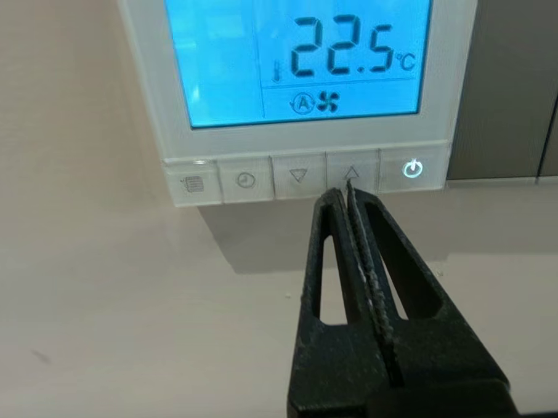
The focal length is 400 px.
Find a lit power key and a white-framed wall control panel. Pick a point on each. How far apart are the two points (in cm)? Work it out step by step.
Lit power key: at (413, 168), depth ≈ 11.8 cm
White-framed wall control panel: at (300, 139), depth ≈ 11.3 cm
Gap in the image plane ≈ 3.4 cm
Depth gap = 11.8 - 11.3 = 0.5 cm
Total distance = √(gap in the image plane² + depth gap²) = √(3.4² + 0.5²) = 3.4 cm
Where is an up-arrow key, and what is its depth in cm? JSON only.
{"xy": [352, 172], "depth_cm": 11.8}
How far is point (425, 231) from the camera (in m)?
0.153
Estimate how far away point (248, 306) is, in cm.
17.0
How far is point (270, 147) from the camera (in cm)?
11.4
